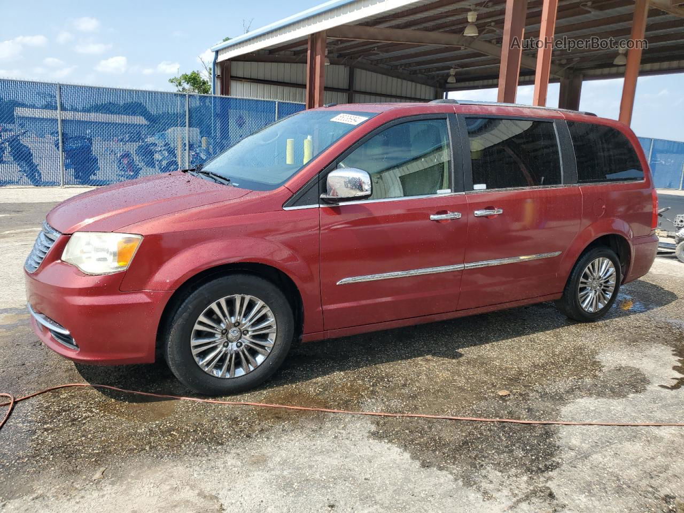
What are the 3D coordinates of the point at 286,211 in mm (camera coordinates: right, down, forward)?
(-327, -267, 3252)

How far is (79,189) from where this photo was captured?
1346 centimetres

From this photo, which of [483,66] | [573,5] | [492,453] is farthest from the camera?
[483,66]

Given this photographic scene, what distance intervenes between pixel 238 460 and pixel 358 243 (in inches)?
57.9

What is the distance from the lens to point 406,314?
3.79 meters

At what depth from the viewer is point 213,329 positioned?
10.3 ft

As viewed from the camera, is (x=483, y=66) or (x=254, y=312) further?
(x=483, y=66)

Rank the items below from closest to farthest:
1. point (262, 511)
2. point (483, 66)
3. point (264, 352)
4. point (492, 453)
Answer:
point (262, 511)
point (492, 453)
point (264, 352)
point (483, 66)

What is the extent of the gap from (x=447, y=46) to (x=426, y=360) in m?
17.4

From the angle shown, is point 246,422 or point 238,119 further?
point 238,119

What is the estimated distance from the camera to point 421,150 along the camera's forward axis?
3.78 meters

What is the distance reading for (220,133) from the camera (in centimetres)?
1560

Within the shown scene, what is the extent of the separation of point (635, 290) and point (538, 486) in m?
4.40

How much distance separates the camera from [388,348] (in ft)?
13.5

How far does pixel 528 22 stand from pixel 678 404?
1644 centimetres

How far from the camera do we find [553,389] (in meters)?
3.53

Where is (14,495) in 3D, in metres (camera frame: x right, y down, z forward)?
(-1.38, 1.00, 2.31)

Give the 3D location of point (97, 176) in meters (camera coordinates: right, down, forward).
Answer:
(-6.25, -2.06, 14.05)

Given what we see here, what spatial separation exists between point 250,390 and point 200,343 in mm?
466

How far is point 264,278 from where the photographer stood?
327 cm

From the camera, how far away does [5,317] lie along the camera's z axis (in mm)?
4461

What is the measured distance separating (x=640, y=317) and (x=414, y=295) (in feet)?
8.91
